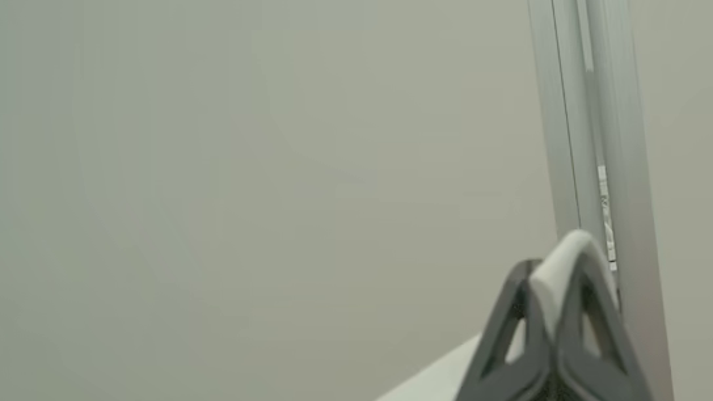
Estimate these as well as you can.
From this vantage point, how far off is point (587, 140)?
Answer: 18.8in
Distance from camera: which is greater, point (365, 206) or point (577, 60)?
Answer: point (365, 206)
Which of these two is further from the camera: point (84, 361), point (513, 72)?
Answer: point (84, 361)
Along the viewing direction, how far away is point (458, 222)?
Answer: 20.8in
